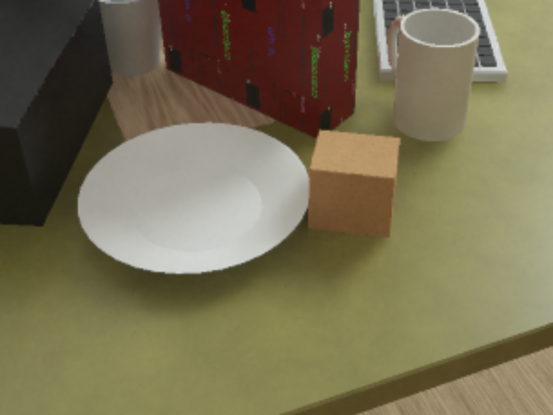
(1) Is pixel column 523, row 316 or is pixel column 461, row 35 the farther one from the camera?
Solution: pixel column 461, row 35
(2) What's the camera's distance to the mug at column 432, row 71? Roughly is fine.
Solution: 27 inches
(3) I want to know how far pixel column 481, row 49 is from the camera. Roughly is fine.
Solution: 33 inches
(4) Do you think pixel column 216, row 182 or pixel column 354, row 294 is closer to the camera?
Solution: pixel column 354, row 294
